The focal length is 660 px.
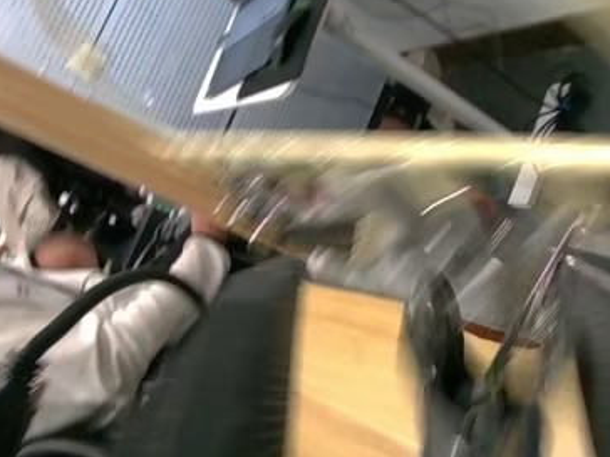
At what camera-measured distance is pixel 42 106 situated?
511 millimetres

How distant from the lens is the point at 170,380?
7.4cm

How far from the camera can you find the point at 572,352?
0.287ft

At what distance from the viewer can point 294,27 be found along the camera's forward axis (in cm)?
114.4

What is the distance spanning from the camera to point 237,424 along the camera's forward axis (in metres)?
0.07

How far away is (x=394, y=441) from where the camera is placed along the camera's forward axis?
1.539 feet

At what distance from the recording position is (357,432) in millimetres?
511

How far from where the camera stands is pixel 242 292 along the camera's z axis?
0.09 m
